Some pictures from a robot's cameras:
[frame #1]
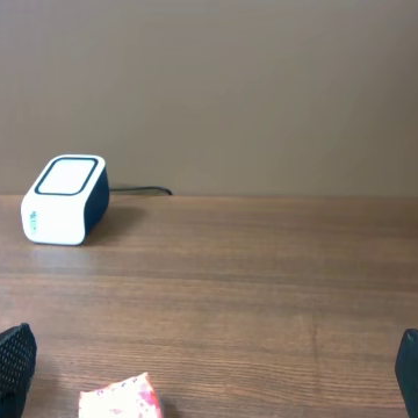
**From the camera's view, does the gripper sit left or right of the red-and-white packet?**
right

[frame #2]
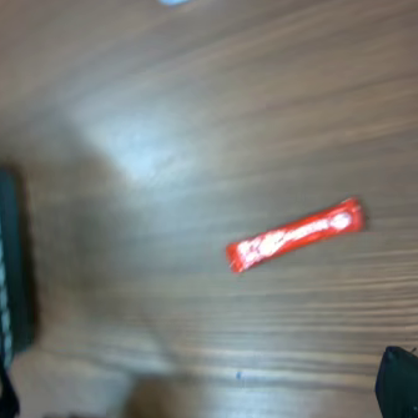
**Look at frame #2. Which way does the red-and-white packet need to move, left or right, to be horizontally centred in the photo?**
left

